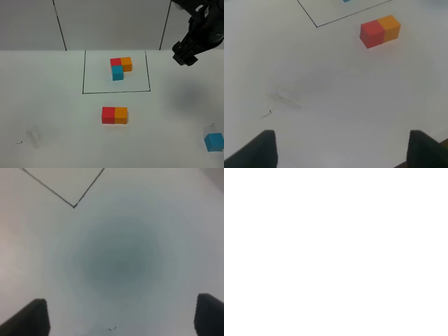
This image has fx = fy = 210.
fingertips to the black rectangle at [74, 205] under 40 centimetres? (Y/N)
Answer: Y.
